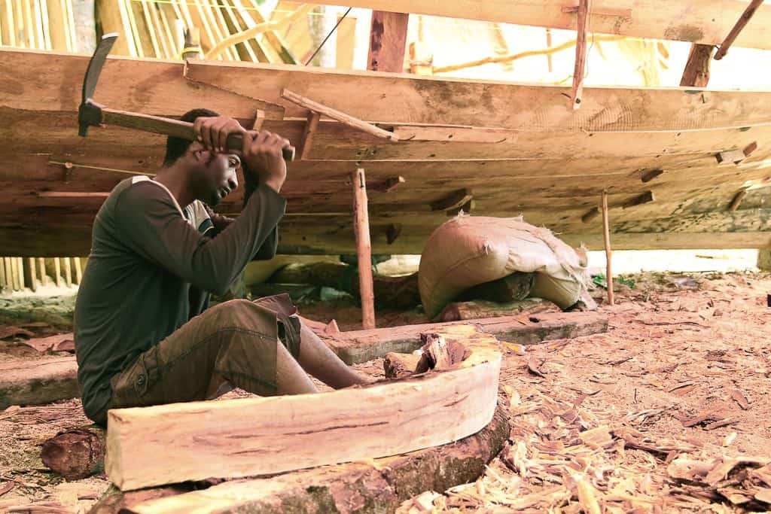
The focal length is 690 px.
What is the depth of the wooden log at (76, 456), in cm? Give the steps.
Edge pixels: (40, 453), (105, 453)
Physical size ~ 20.9 cm
Size in pixels = 105 - 40 = 65 px
Depth = focal length * physical size / size in pixels = 690 * 20.9 / 65 = 221.9 cm
